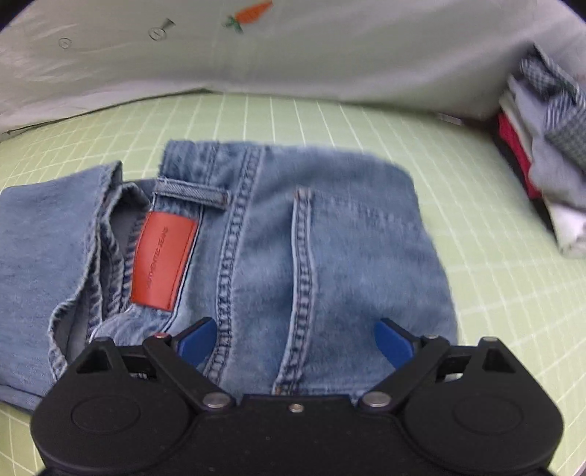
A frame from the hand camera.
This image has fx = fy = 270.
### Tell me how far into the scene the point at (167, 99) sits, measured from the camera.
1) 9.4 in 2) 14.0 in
2

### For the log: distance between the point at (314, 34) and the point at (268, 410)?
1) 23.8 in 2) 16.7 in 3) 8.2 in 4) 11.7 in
2

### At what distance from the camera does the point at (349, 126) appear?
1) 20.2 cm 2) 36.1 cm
2

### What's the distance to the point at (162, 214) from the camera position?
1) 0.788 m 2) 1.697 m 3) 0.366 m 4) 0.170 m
4

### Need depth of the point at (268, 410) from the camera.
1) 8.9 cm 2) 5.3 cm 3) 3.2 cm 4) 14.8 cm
2

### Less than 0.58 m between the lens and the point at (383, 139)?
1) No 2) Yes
2

